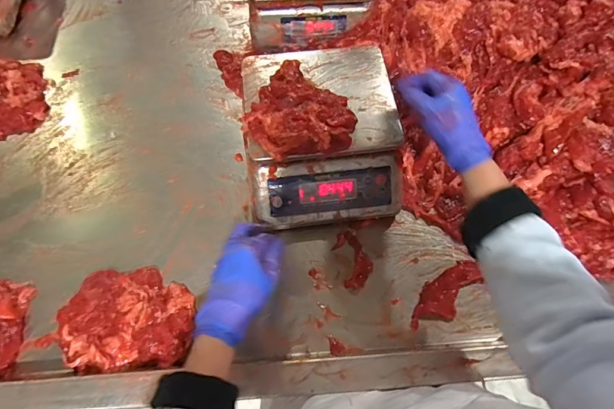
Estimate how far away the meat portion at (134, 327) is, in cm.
52.6
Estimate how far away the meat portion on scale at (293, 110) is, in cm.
52.6
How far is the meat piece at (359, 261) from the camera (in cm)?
57.4
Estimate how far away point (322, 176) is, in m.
0.55
